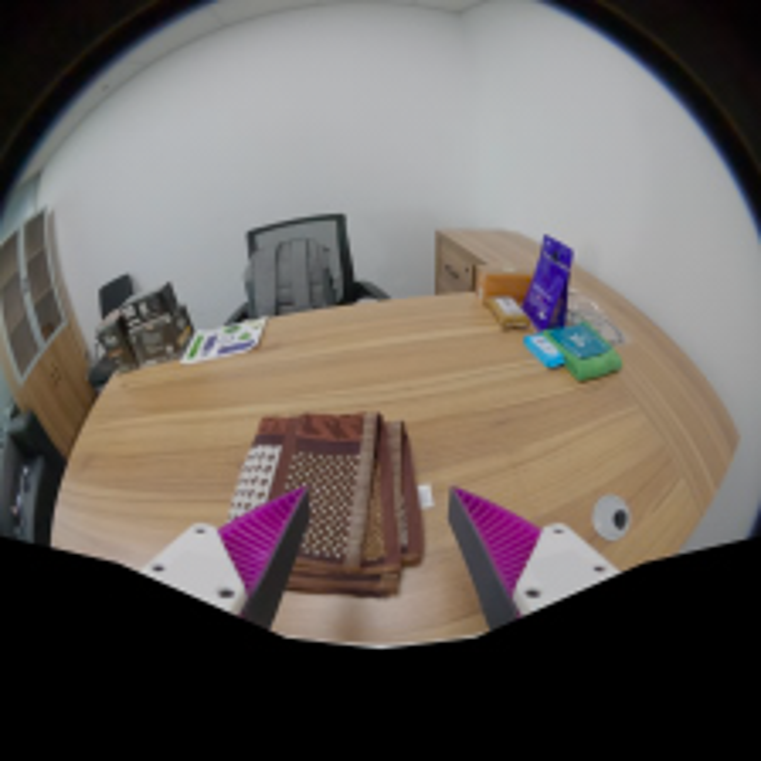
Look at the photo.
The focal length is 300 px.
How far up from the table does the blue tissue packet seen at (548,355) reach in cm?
~2.2 centimetres.
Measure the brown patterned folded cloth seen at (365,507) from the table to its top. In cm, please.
~5.9 centimetres.
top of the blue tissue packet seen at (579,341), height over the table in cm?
~3.1 centimetres.
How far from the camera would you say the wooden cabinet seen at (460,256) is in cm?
~109.6 centimetres.
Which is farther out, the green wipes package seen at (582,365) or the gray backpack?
The gray backpack.
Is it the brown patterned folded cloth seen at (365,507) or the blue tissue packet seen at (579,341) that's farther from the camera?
The blue tissue packet.
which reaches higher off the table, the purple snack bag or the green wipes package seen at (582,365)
The purple snack bag.
